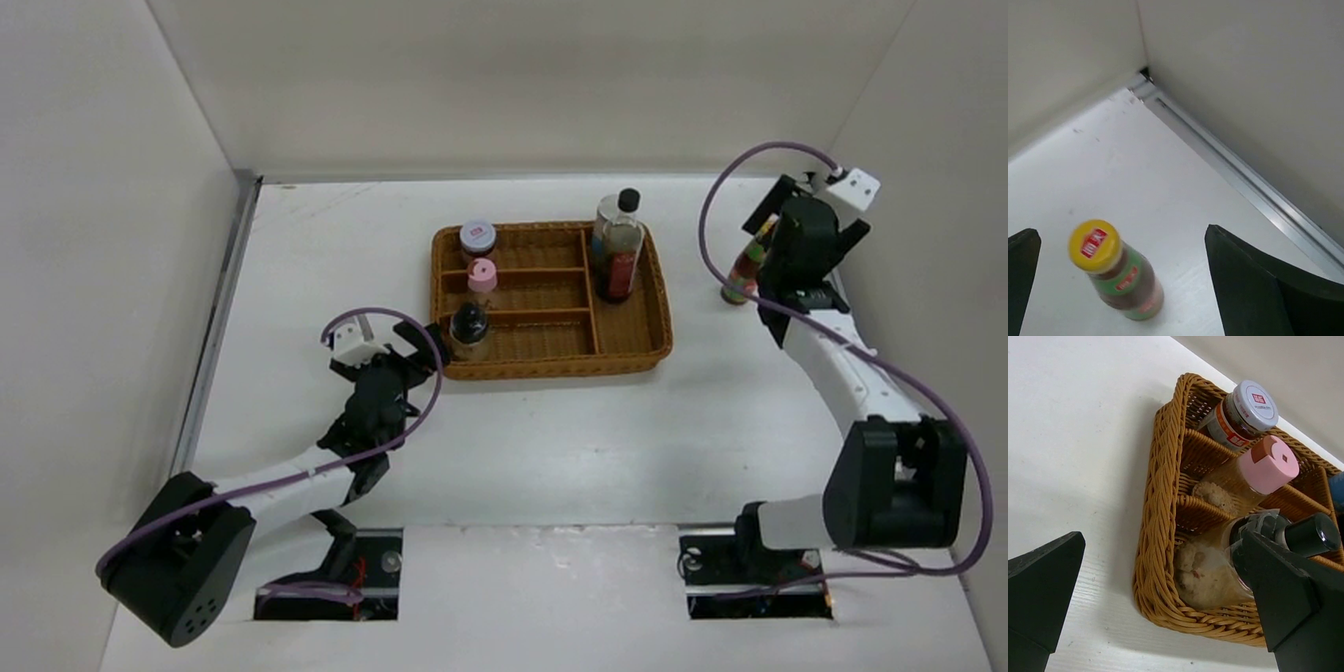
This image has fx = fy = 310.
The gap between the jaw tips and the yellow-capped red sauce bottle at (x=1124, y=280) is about 3 inches.
